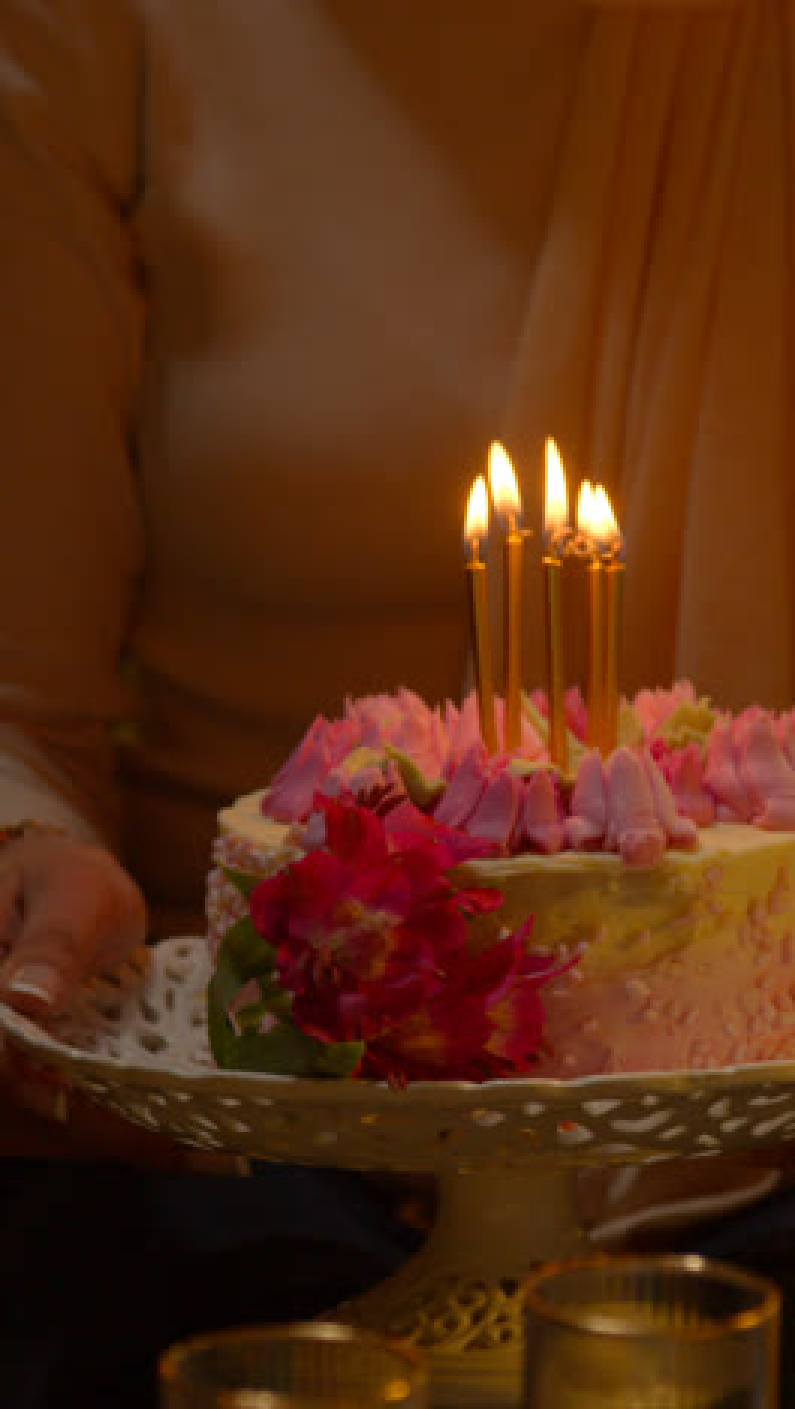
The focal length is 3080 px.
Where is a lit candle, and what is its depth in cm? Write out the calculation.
Pixel: (555, 600)
Opposite edges: (549, 438), (558, 766)
Size in pixels = √((558 − 549)² + (766 − 438)²) = 328 px
True size ≈ 9.4 cm
Depth = focal length × true size ÷ size in pixels = 3080 × 9.4 ÷ 328 = 88.3 cm
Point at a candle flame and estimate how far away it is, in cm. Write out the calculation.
Pixel: (555, 489)
Opposite edges: (549, 438), (555, 531)
Size in pixels = √((555 − 549)² + (531 − 438)²) = 93 px
True size ≈ 2.7 cm
Depth = focal length × true size ÷ size in pixels = 3080 × 2.7 ÷ 93 = 89.4 cm
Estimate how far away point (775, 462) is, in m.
1.101
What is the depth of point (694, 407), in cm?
111.9
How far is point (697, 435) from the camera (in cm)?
111.2
